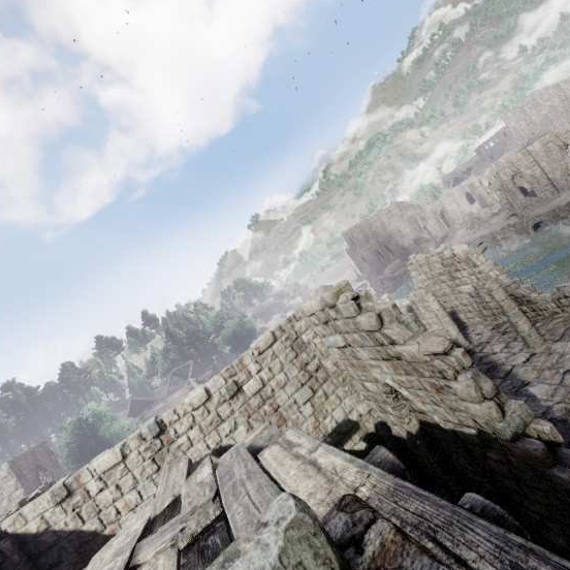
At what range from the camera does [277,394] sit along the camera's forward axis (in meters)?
10.5

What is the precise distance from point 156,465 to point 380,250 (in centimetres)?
7016

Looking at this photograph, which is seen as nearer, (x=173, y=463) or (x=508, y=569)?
(x=508, y=569)

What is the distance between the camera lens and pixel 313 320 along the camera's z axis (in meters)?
10.6

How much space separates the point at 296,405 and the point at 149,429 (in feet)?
14.2

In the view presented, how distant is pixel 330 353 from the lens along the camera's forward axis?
10949mm

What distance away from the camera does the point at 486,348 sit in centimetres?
1575

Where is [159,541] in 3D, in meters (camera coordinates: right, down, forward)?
(-1.80, 3.68, 4.92)

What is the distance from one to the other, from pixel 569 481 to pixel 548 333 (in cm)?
1065

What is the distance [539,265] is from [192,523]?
34.8m

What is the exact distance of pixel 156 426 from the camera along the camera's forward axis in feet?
30.4

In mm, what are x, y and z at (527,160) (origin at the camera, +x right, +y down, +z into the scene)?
(29144, -14983, 39019)

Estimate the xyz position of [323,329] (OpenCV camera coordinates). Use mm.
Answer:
(1210, 1389, 10357)

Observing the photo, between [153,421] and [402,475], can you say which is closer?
[402,475]

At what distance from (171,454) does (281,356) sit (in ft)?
13.3

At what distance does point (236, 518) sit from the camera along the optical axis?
158 inches

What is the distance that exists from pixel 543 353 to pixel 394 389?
8326mm

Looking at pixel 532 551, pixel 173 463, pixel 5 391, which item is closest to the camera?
pixel 532 551

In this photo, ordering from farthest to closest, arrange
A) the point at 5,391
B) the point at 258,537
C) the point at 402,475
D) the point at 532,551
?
the point at 5,391, the point at 402,475, the point at 532,551, the point at 258,537

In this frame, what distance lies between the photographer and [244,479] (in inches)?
197

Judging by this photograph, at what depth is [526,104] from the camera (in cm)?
5297

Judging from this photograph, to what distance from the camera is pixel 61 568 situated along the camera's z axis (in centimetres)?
833

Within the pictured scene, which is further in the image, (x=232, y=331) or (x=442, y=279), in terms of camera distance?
(x=232, y=331)
